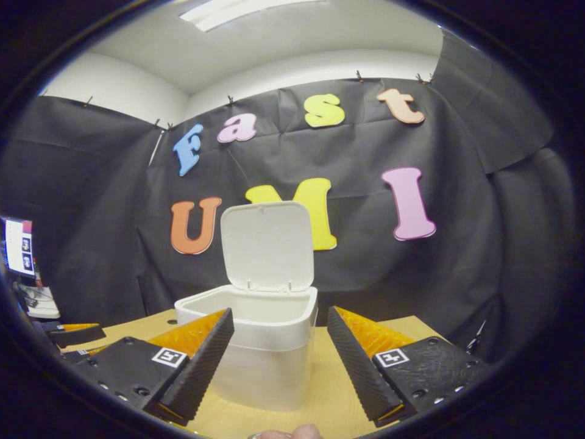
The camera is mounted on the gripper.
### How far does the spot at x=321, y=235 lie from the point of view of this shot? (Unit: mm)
688 millimeters

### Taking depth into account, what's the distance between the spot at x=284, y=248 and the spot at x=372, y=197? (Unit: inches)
17.3 inches

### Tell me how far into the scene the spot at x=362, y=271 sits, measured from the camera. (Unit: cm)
62.4 centimeters

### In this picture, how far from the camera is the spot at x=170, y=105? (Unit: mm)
1176 millimeters

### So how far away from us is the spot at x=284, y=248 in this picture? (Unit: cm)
37.5 centimeters

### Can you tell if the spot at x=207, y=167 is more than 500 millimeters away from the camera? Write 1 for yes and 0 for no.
1

